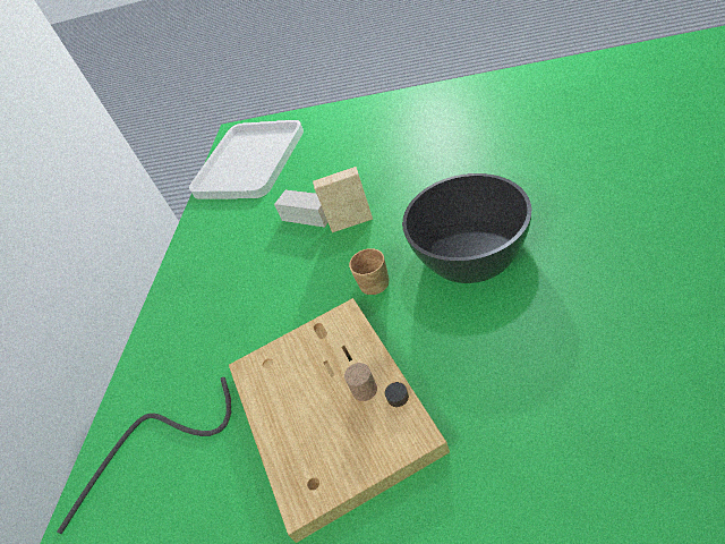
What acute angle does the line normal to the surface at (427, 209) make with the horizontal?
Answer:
16 deg
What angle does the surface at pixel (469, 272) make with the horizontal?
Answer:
72 deg
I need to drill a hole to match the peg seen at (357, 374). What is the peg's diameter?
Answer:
3 centimetres
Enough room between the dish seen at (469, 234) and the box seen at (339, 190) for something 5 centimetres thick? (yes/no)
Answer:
yes
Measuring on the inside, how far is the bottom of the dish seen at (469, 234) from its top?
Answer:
6 centimetres
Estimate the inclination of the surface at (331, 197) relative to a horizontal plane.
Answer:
90 deg
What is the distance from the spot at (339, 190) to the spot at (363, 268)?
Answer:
11 centimetres
